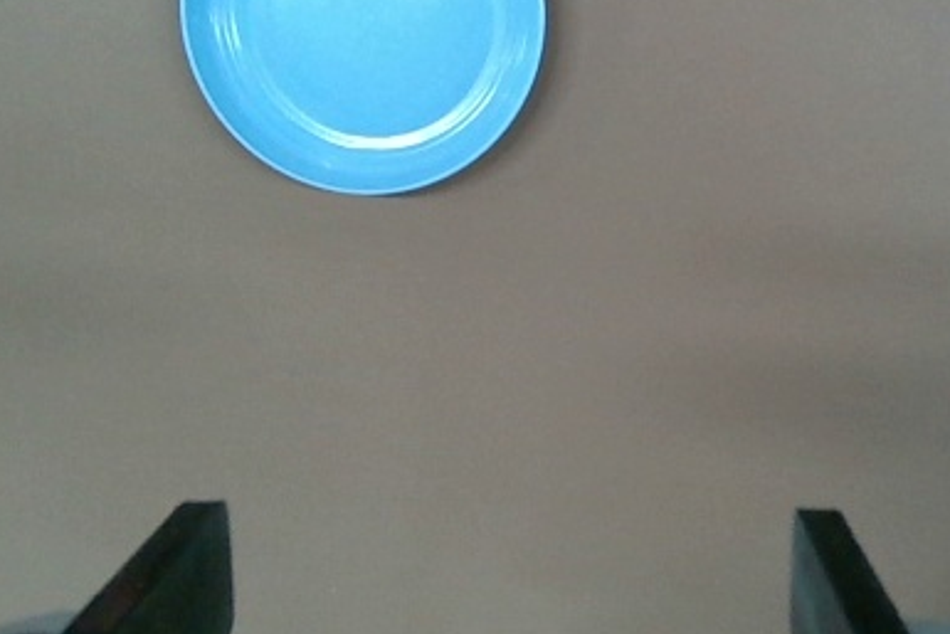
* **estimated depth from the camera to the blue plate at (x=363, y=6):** 53.8 centimetres
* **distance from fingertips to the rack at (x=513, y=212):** rack not found
